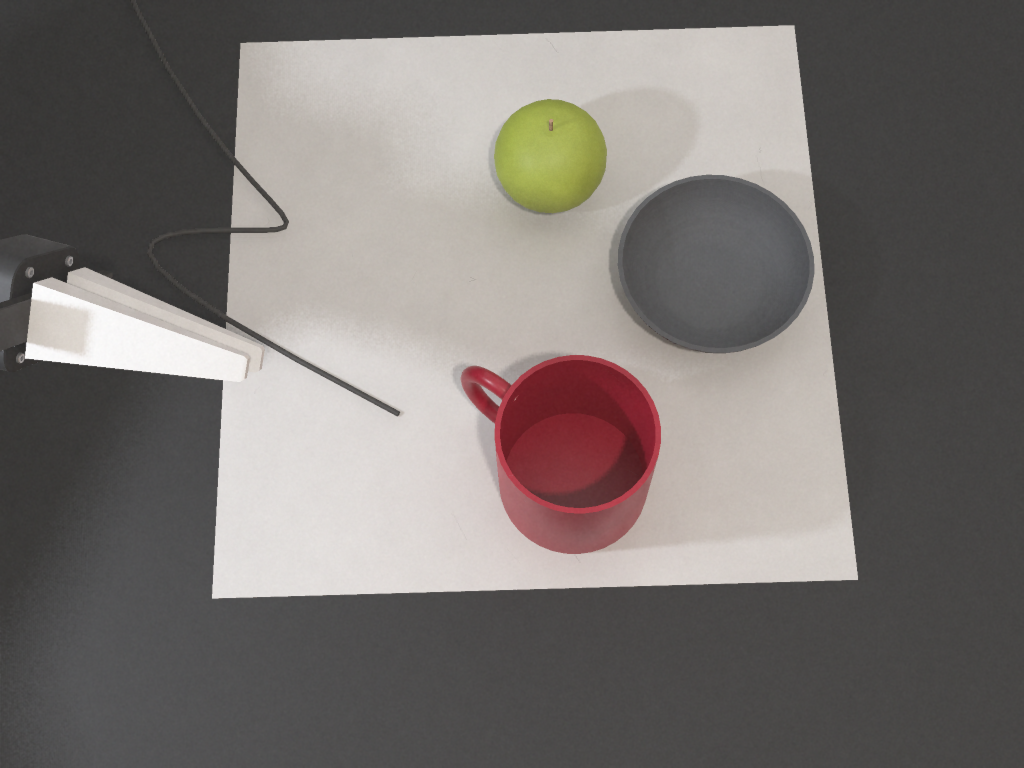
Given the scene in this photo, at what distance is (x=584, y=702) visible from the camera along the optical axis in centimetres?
77.5

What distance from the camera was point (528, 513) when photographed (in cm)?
75.0

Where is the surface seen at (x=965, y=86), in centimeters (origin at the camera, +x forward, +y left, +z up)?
(91.1, -30.6, 20.0)

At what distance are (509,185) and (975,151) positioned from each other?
31.3 centimetres

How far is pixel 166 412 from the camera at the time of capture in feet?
2.757

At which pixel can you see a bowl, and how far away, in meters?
(716, 263), 0.864 meters

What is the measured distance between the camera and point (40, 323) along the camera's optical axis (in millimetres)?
597

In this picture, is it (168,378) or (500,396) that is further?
(168,378)

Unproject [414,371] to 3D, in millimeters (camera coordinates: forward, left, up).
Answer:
(846, 61, 8)

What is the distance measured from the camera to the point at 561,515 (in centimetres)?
72.4

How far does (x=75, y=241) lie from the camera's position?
2.894ft

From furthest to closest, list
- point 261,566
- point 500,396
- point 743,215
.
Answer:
point 743,215 > point 261,566 > point 500,396

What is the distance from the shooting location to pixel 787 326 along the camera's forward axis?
2.681ft

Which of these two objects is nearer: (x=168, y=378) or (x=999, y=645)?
(x=999, y=645)

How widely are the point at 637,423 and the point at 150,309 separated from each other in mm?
296

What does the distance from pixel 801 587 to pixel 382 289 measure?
1.046 ft

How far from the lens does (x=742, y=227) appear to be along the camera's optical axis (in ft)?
2.843

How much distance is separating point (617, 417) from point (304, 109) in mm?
307
